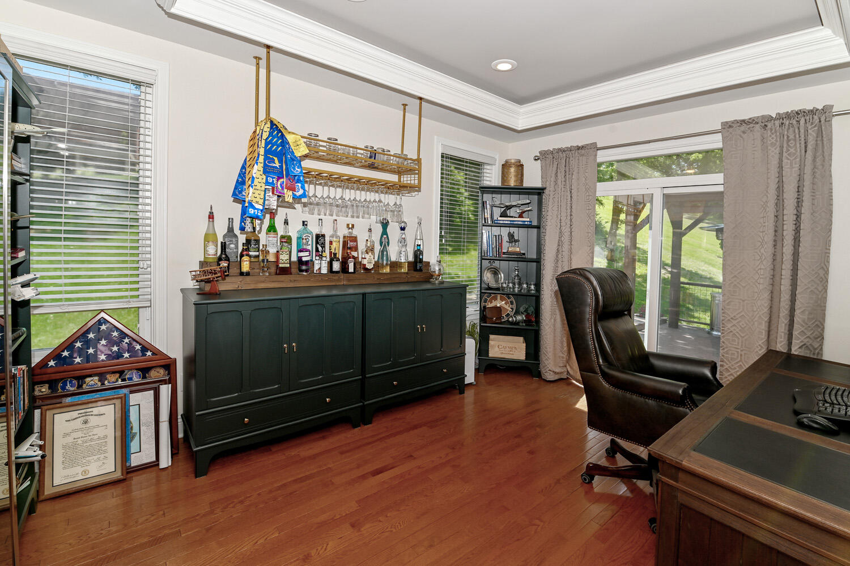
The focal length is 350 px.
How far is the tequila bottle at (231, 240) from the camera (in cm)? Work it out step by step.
Opposite edges: (229, 217), (231, 261)
Real size ≈ 27.7 cm
Size in the image = √((231 − 229)² + (261 − 217)²) = 44 px
Distance from the camera = focal length × real size ÷ size in the image = 350 × 27.7 ÷ 44 = 220.3 cm
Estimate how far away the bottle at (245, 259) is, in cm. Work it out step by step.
Opposite edges: (245, 243), (244, 275)
Real size ≈ 20.4 cm
Size in the image = √((245 − 244)² + (275 − 243)²) = 32 px
Distance from the camera = focal length × real size ÷ size in the image = 350 × 20.4 ÷ 32 = 223.1 cm
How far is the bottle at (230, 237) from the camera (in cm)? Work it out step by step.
Opposite edges: (229, 217), (231, 262)
Real size ≈ 27.8 cm
Size in the image = √((231 − 229)² + (262 − 217)²) = 45 px
Distance from the camera = focal length × real size ÷ size in the image = 350 × 27.8 ÷ 45 = 216.2 cm
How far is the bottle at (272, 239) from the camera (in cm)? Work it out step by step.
Opposite edges: (271, 211), (272, 262)
Real size ≈ 34.7 cm
Size in the image = √((272 − 271)² + (262 − 211)²) = 51 px
Distance from the camera = focal length × real size ÷ size in the image = 350 × 34.7 ÷ 51 = 238.1 cm
